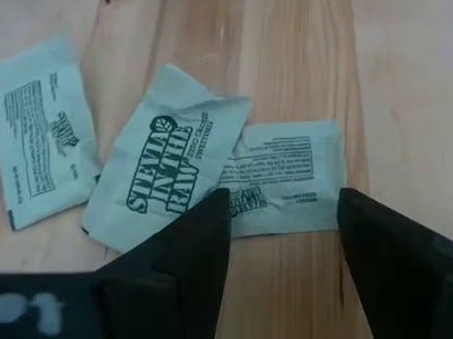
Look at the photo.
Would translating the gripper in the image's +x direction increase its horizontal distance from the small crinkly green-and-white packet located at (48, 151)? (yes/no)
Yes.
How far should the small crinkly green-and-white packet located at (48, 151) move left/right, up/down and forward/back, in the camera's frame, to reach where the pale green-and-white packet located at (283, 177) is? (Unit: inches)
3.1 right, then 0.3 down, then 0.1 back
